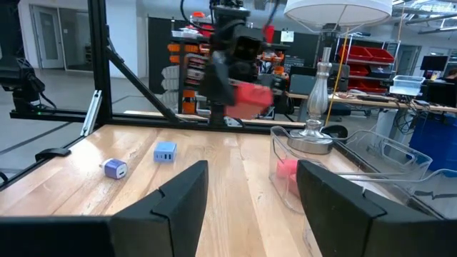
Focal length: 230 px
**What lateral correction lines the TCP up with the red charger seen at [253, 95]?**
0.9 in to the right

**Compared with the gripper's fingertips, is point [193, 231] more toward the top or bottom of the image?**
bottom

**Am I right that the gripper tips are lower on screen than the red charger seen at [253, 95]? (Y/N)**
Y

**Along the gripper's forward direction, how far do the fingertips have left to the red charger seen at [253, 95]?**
~8.9 in

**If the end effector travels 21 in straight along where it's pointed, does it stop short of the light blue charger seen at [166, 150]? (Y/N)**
N

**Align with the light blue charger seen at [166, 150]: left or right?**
left

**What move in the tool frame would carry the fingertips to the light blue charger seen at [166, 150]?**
6.1 in to the left / 6.7 in down / 14.7 in forward

